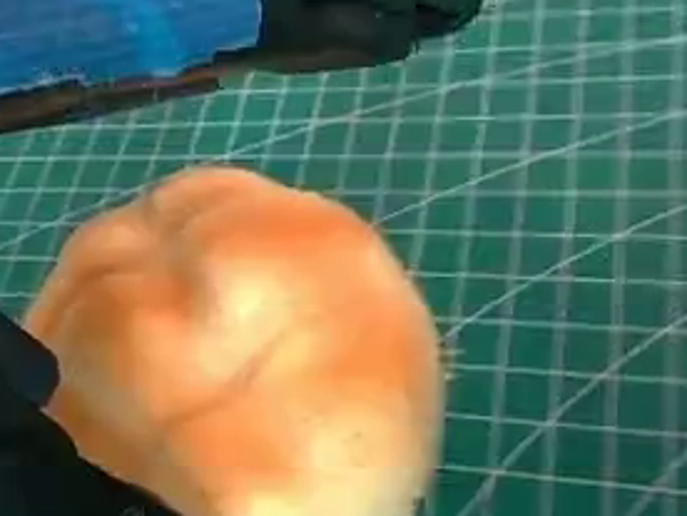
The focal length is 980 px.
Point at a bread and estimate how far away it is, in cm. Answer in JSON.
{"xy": [237, 327], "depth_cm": 14.7}
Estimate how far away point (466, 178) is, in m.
0.207
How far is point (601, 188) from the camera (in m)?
0.195
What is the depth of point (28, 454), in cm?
9.2
